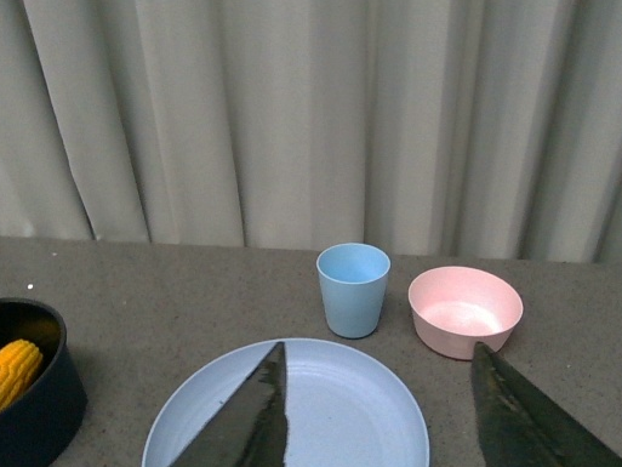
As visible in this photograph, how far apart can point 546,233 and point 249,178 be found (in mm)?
423

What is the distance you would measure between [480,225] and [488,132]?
0.428 ft

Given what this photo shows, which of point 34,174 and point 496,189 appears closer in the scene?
point 496,189

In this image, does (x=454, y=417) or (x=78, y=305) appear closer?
(x=454, y=417)

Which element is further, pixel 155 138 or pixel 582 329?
pixel 155 138

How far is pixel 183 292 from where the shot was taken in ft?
2.017

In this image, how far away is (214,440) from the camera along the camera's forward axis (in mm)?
71

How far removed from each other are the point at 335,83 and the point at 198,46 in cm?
16.2

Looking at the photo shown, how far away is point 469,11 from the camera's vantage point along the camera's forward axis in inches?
21.43

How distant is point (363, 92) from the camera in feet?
1.940

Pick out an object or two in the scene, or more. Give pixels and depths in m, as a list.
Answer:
- pot (15, 440): 0.365 m
- blue plate (331, 415): 0.429 m

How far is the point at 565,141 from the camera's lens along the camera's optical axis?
0.609m

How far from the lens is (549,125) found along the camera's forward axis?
60.6 centimetres

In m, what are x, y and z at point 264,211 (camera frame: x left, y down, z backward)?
(0.064, -0.030, -0.682)

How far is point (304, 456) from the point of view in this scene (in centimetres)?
39.3

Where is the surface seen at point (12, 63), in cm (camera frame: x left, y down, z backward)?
(36.7, -20.9, -60.9)

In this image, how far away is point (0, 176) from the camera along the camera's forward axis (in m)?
0.712
